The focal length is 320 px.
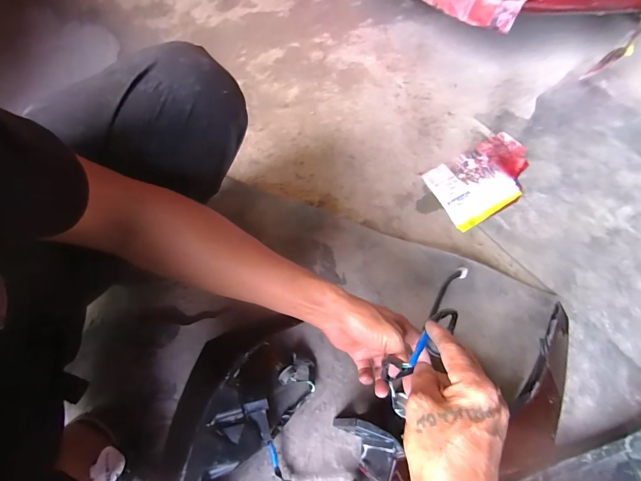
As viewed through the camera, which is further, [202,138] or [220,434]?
[220,434]

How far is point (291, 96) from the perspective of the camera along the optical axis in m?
0.788

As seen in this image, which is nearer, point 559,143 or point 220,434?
point 220,434

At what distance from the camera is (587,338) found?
1.831 ft

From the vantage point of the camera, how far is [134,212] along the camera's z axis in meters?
0.288

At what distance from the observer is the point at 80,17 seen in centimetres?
91.6

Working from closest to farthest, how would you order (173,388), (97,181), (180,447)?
1. (97,181)
2. (180,447)
3. (173,388)

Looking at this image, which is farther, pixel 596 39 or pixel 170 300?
pixel 596 39

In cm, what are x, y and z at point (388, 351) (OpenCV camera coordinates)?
(7.6, 12.5, 35.9)

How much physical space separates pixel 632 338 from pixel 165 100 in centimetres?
77.0

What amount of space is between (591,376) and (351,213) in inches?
19.45

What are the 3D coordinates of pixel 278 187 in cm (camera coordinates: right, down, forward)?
(-9.0, -10.9, 68.4)

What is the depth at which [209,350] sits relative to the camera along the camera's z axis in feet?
1.414

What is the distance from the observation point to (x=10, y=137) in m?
0.205

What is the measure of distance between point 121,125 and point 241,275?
0.611 feet

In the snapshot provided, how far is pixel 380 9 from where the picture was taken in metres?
0.910

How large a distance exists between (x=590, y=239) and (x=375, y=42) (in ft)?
2.196

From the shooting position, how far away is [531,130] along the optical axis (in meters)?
0.736

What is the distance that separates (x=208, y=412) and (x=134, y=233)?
267mm

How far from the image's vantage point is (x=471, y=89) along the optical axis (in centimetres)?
80.5

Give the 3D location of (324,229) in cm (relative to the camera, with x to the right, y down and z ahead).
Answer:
(0.6, -1.9, 63.1)

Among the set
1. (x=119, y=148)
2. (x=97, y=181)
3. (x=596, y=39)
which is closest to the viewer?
(x=97, y=181)

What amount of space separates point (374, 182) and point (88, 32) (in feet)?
2.929
